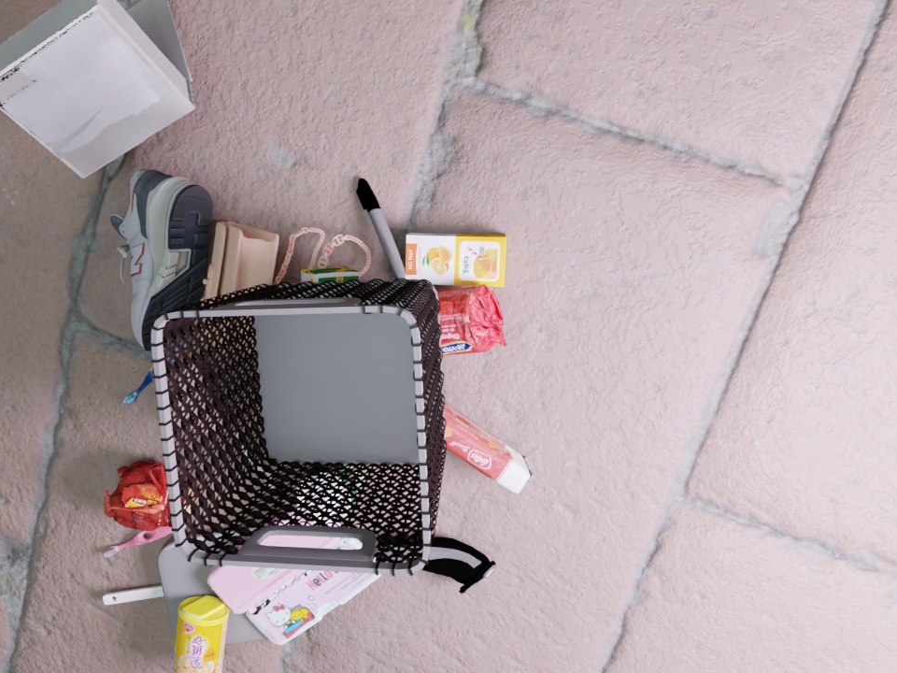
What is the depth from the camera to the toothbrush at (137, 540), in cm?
119.9
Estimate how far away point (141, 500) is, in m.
1.09
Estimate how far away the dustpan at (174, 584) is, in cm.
119.4
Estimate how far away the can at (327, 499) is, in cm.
106.6
